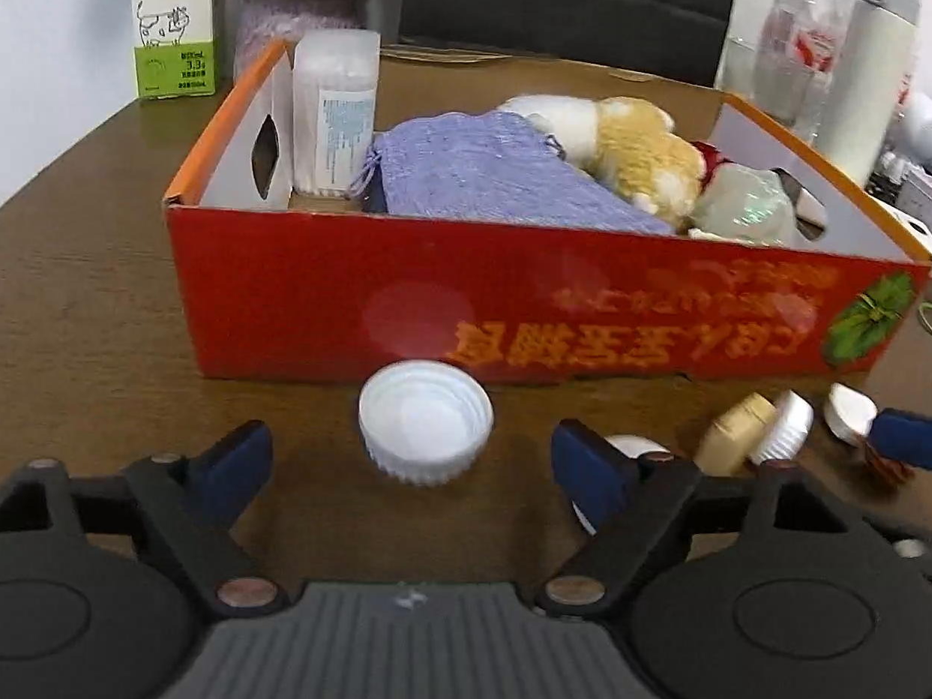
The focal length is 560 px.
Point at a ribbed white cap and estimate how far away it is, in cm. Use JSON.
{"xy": [424, 432], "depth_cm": 16.4}
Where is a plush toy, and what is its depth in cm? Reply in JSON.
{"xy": [629, 142], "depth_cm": 30.0}
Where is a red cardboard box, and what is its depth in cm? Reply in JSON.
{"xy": [539, 307], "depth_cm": 17.7}
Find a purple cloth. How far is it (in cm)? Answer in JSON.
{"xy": [479, 179], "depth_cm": 24.1}
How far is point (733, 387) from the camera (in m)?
0.212
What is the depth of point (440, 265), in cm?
16.3
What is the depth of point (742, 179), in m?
0.260
